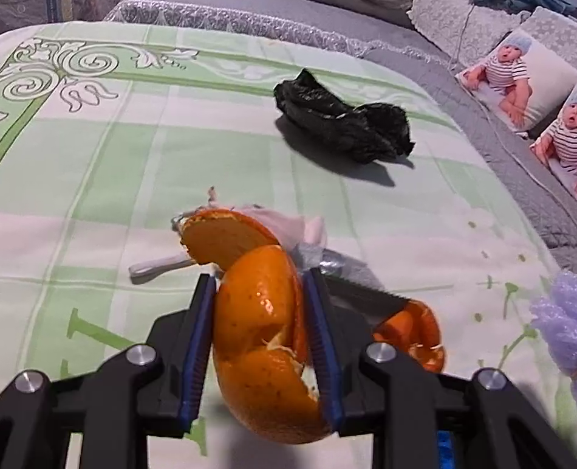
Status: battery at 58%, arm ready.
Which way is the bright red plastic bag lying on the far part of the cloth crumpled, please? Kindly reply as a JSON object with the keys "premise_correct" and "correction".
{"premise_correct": false, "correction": "The crumpled item on the far part of the cloth is black, not bright red."}

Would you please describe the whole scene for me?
A dark two-fingered gripper is positioned around an orange-coloured piece of fruit or peel above a green and white patterned cloth. More curved orange pieces, some crumpled wrapping and a crumpled black item lie on the cloth. In the background there is grey fabric, along with pillows printed with a picture of a baby in a striped top.

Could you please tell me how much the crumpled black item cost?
Can't tell from the photo.

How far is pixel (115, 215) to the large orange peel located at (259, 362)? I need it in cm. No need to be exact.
19 centimeters

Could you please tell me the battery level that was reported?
58%

